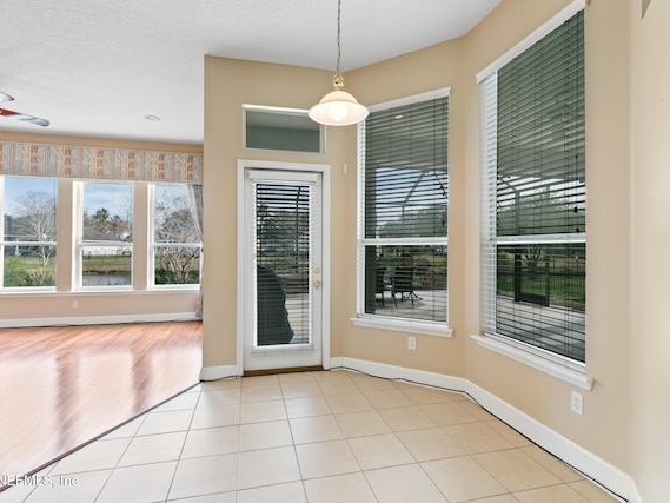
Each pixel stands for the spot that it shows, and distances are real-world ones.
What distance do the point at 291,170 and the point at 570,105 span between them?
2.36m

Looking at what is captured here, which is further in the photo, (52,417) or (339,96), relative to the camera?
(52,417)

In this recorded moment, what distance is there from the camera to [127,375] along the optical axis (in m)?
3.52

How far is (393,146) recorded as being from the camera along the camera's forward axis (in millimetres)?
3443

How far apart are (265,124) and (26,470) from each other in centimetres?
321

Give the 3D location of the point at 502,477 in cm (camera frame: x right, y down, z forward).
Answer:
(94, 128, 199)

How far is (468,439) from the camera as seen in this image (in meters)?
2.38

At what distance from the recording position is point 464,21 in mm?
2915

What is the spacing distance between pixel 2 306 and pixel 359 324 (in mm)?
5785

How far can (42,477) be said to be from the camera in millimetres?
1919

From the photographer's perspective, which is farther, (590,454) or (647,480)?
(590,454)

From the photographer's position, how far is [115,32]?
2964 mm

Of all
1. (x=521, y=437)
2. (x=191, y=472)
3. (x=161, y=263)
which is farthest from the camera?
(x=161, y=263)

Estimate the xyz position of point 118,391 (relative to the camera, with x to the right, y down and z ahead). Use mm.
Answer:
(-1968, 1271, 3105)

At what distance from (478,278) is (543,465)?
1333mm

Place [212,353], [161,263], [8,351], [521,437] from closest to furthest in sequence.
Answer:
[521,437]
[212,353]
[8,351]
[161,263]

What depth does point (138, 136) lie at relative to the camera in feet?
18.5

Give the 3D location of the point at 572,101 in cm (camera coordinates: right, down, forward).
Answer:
(145, -91, 217)

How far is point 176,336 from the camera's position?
5.15 meters

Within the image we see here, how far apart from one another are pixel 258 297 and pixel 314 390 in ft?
3.51

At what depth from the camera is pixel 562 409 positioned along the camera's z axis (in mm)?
2188

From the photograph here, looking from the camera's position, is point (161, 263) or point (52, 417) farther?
point (161, 263)

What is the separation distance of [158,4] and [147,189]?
400cm
